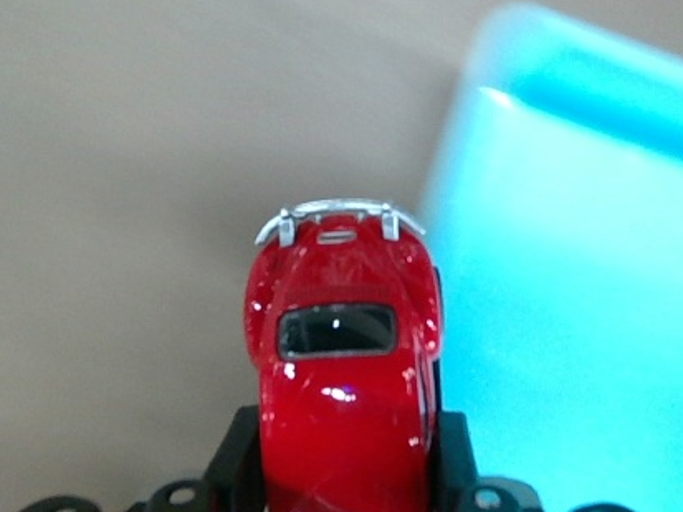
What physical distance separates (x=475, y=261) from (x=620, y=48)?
0.380 feet

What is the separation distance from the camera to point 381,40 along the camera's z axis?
275 millimetres

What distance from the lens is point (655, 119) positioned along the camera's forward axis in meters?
0.258

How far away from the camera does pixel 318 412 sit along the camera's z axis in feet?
0.436

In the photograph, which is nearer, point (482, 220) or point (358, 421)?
point (358, 421)

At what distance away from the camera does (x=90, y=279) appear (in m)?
0.305

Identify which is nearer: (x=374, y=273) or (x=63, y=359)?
(x=374, y=273)

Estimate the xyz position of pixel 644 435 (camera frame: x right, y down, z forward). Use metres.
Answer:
(0.148, 0.088, 0.306)

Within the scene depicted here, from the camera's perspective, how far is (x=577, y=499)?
315 millimetres

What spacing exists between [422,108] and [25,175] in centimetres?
18.0

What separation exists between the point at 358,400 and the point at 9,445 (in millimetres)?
257

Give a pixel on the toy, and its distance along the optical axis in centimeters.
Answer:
[341,395], 13.2 centimeters

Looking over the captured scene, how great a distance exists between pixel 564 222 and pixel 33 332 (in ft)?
0.823

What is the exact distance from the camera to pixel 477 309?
0.297 m

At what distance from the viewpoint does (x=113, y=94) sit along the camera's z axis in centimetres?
28.7

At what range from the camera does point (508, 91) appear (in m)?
0.276

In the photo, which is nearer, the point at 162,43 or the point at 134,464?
the point at 162,43

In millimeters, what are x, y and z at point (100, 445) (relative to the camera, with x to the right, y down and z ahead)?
(-114, 90, 321)
